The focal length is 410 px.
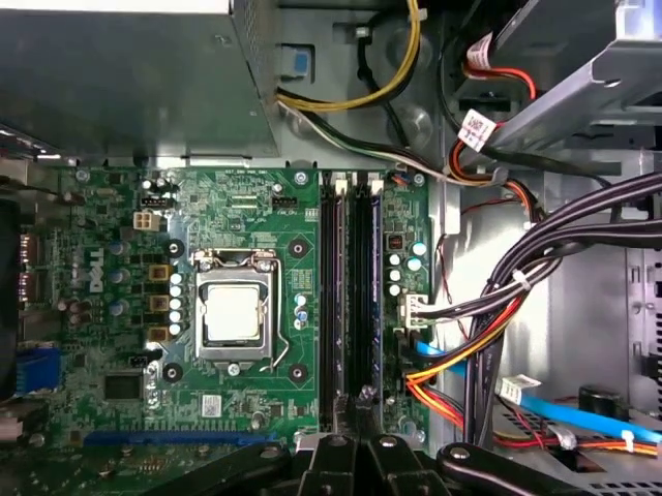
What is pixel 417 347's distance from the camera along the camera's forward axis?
22.9 cm

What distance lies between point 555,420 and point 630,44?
181mm

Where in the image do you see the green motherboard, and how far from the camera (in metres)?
(259,207), 0.251 metres

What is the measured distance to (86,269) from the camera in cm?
24.6

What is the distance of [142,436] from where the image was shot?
23.6 centimetres

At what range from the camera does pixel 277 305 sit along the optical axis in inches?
9.75

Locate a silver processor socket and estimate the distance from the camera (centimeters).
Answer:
[234, 316], 24.3 centimeters

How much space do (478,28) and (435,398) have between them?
18.8 centimetres

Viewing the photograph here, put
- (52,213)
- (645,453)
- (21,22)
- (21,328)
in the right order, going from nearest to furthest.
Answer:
(21,22), (645,453), (21,328), (52,213)

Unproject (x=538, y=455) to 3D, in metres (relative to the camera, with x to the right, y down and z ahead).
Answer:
(0.099, 0.095, 0.191)

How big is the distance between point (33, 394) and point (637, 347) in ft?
1.262

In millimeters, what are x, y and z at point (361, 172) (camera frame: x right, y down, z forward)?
(18, -47, 238)

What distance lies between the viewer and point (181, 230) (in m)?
0.249

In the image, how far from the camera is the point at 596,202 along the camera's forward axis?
18.3 cm

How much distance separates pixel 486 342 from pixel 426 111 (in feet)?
0.501

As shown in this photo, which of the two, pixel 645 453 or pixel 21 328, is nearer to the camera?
pixel 645 453

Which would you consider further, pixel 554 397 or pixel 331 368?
pixel 554 397

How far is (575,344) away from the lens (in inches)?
10.72

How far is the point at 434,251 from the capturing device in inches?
10.35
